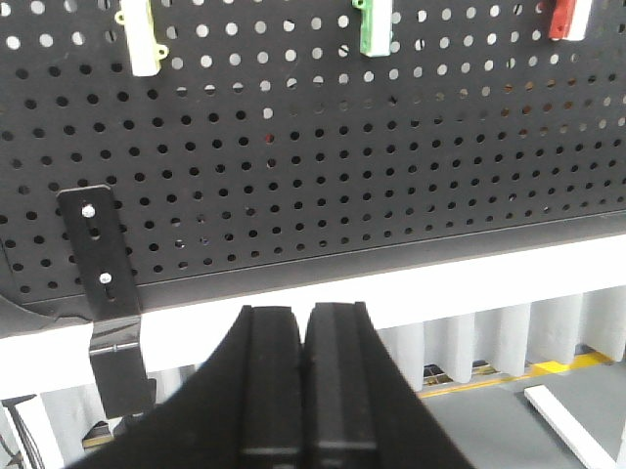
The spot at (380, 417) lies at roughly 75 mm from the camera.
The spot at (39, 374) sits 301 mm from the camera.
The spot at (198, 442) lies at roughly 65 mm from the camera.
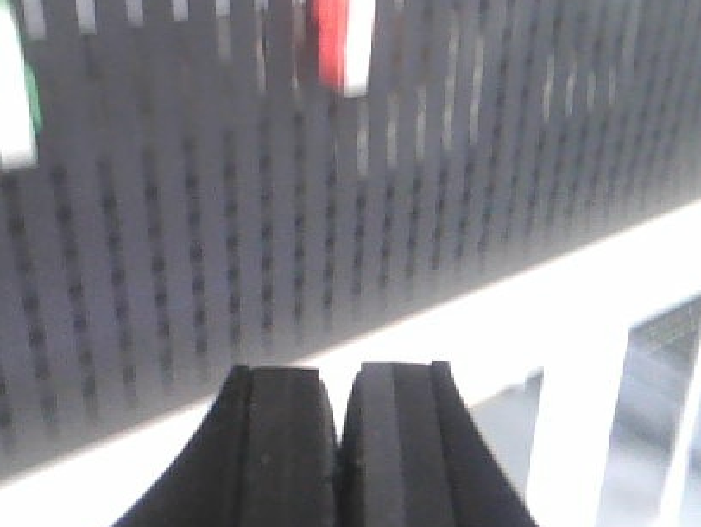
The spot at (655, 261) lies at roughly 517 mm from the camera.
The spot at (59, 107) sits 278 mm from the camera.
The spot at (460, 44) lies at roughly 364 mm from the camera.
